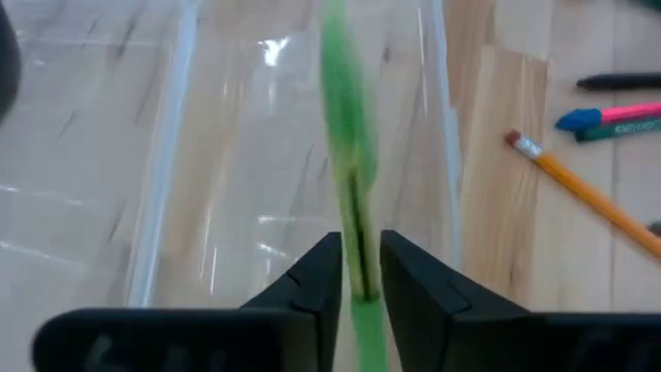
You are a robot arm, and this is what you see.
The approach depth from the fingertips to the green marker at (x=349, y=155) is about 8 cm.
